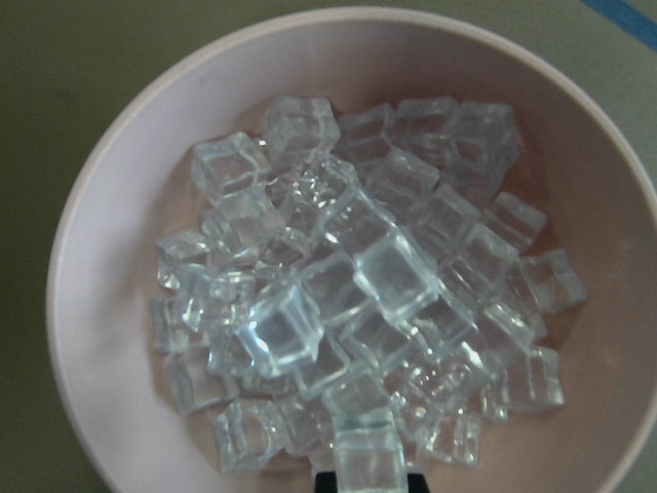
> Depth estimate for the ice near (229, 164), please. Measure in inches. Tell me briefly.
From where the picture was taken, the ice near (229, 164) is about 7.5 in away.
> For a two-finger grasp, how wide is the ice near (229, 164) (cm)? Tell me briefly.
The real width of the ice near (229, 164) is roughly 3.0 cm.
